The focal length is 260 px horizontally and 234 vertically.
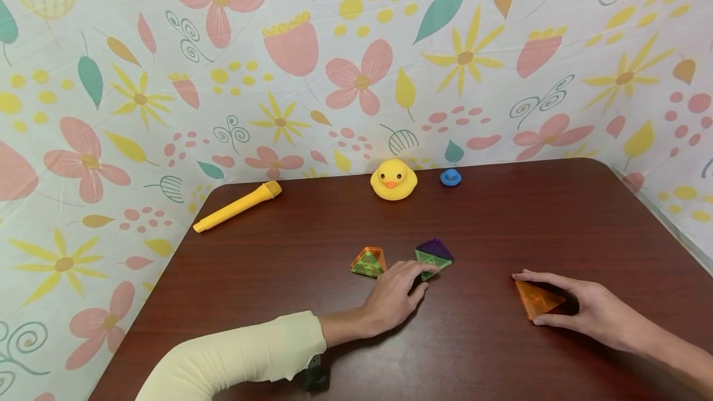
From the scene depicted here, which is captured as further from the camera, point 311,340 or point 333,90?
point 333,90

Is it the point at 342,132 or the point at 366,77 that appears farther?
the point at 342,132

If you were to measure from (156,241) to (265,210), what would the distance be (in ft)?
0.795

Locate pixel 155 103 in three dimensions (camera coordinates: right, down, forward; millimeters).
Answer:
(-405, -230, 561)

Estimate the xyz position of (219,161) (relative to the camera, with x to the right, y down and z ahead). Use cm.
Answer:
(-34.3, -11.8, 71.1)

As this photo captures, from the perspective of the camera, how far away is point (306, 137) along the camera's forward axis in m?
0.596

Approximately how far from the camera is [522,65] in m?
0.426

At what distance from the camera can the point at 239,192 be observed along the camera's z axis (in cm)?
80.3

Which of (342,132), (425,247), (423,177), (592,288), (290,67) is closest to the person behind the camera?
(592,288)

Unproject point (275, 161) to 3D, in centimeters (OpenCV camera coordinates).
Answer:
(-18.3, -11.1, 67.7)

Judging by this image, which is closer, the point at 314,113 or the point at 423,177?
the point at 314,113

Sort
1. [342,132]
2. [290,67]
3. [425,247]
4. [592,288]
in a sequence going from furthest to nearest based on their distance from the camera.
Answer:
[342,132] > [425,247] > [290,67] > [592,288]

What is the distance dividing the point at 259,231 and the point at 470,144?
1.755 feet

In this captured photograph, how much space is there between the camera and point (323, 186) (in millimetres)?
722

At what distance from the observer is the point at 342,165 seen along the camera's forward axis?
2.243 ft

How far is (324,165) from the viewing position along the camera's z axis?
26.98 inches

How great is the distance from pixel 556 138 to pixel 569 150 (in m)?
0.066

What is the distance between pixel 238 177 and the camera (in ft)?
2.481

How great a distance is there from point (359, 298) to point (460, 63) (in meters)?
0.483

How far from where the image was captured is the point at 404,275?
42.2 cm

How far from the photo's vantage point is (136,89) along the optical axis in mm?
525

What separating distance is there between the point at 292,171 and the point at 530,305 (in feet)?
1.958

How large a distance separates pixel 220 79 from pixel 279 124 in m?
0.136
